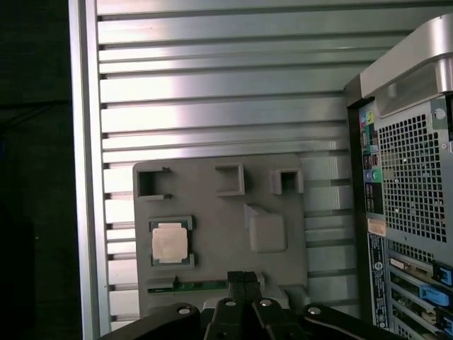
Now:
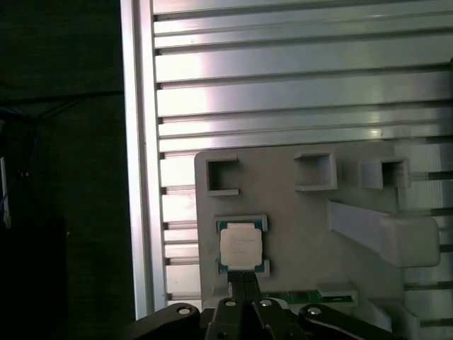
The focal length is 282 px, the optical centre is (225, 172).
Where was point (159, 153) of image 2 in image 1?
[103, 164]
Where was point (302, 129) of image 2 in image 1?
[225, 144]
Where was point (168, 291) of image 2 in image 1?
[110, 283]
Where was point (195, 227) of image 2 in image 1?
[133, 227]
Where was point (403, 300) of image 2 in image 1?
[307, 285]
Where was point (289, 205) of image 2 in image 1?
[213, 208]
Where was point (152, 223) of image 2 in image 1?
[96, 224]
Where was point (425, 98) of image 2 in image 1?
[325, 118]
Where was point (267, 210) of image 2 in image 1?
[193, 211]
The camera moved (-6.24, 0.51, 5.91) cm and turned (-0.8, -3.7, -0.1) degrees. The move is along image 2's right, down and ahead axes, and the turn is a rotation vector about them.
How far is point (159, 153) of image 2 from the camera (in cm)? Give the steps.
Same point in image 1: (103, 164)
Lens distortion: small
Corrected for the turn = (103, 164) rotated by (0.8, 3.7, 0.1) degrees = (124, 160)
Disparity in x = 124 - 159 = -35 px
Pixels from centre = 124 - 225 = -101 px
Depth = (focal length * move right - pixels from centre * move ahead) / disparity = (282 * (-6.24) - (-101) * 5.91) / (-35) = (-1759.68 - (-596.91)) / (-35) = -1162.77 / (-35) = 33.2 cm
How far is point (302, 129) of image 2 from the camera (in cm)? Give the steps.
Same point in image 1: (225, 144)
Lens distortion: small
Corrected for the turn = (225, 144) rotated by (0.8, 3.7, 0.1) degrees = (243, 140)
Disparity in x = 243 - 302 = -59 px
Pixels from centre = 243 - 225 = 18 px
Depth = (focal length * move right - pixels from centre * move ahead) / disparity = (282 * (-6.24) - 18 * 5.91) / (-59) = (-1759.68 - 106.38) / (-59) = -1866.06 / (-59) = 31.6 cm
